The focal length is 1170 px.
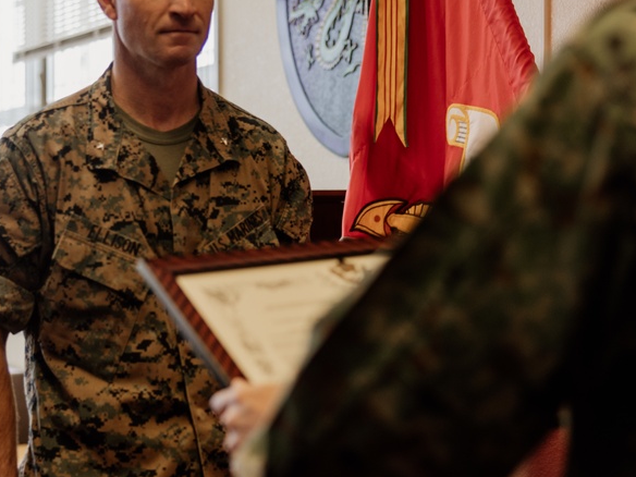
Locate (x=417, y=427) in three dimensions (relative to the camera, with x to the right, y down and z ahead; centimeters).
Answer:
(5, 10, 61)

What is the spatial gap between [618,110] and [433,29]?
64.7 inches

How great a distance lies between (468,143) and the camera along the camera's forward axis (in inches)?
81.6

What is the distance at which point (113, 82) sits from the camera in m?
1.87

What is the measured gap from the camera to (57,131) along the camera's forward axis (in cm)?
177

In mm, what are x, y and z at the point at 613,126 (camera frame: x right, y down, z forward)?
(144, -54, 566)

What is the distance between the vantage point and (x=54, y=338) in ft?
5.64

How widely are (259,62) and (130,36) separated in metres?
1.87

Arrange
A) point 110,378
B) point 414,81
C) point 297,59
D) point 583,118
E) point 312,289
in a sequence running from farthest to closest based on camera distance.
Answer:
point 297,59, point 414,81, point 110,378, point 312,289, point 583,118

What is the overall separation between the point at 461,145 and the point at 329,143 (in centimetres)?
121

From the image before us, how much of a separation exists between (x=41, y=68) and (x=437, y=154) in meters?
3.39

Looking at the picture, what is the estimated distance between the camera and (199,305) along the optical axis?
897 millimetres

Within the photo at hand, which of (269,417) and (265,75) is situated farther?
(265,75)

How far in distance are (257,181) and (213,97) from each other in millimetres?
169

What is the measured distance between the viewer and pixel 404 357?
60 cm

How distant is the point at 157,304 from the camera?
174 centimetres

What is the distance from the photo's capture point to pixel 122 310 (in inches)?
67.9

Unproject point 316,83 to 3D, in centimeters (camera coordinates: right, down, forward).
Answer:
(0, -44, 333)

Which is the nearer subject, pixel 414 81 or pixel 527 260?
pixel 527 260

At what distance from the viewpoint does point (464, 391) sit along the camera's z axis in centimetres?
60

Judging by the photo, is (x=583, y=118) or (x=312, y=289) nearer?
(x=583, y=118)

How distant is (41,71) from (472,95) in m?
3.43

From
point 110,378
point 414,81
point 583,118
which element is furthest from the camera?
point 414,81
